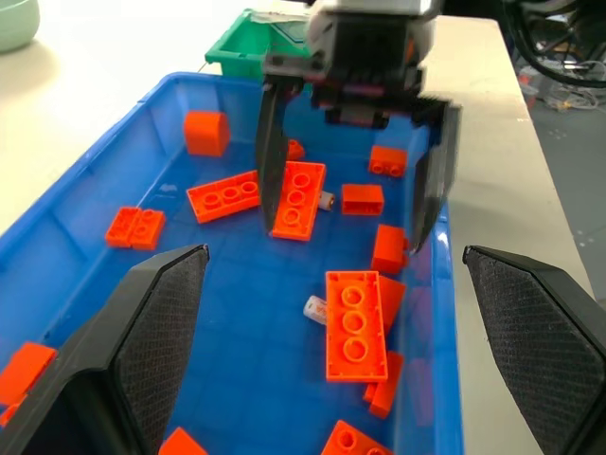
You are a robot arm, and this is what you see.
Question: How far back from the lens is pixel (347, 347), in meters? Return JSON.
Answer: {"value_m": 0.192}

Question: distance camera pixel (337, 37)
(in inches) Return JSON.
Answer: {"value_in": 6.6}

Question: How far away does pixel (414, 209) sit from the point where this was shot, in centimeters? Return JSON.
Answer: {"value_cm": 20.3}

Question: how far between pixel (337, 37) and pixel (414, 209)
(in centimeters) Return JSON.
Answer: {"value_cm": 9.5}

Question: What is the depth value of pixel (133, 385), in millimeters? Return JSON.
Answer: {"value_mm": 60}

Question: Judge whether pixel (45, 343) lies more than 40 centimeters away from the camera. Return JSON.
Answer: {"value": false}

